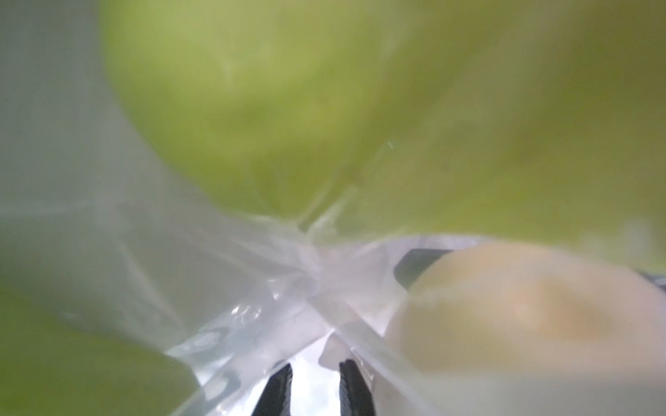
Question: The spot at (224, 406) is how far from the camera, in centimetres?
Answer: about 10.9 cm

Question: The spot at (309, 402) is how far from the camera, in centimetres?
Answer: about 12.1 cm

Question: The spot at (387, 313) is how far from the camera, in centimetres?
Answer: about 13.3 cm

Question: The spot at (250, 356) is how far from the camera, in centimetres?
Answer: about 11.2 cm

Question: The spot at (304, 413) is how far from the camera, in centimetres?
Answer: about 12.2 cm

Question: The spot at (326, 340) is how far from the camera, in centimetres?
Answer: about 11.7 cm

